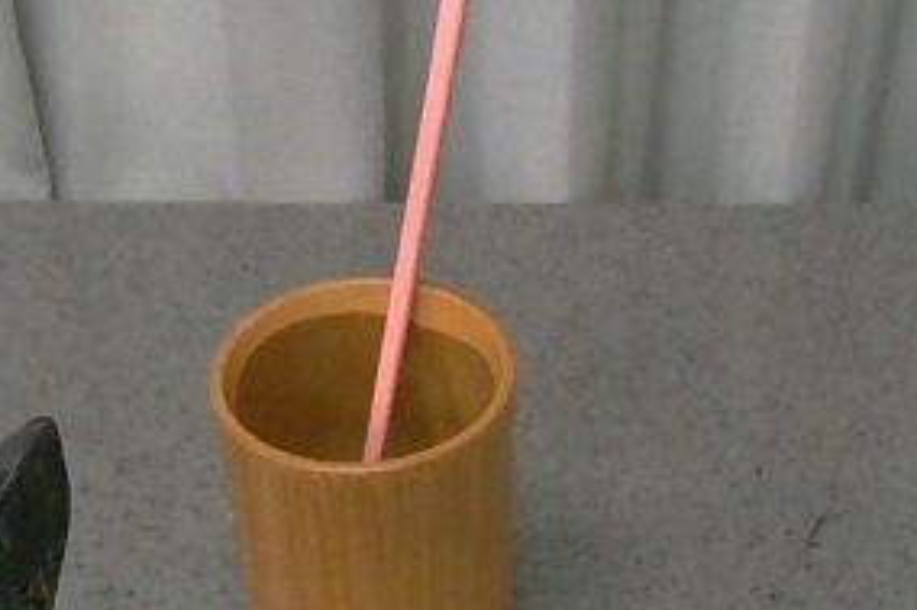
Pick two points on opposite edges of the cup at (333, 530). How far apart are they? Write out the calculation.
Physical span ≈ 7.6 cm
Endpoints: (237, 530), (511, 530)
Apparent span = 511 - 237 = 274 px
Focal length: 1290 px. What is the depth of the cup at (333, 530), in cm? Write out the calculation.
Distance = focal length × physical span / apparent span = 1290 × 7.6 / 274 = 35.8 cm
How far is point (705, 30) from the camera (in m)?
0.657
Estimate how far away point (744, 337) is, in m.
0.567
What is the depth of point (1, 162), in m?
0.649
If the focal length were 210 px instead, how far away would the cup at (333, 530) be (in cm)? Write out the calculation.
Distance = focal length × physical span / apparent span = 210 × 7.6 / 274 = 5.8 cm
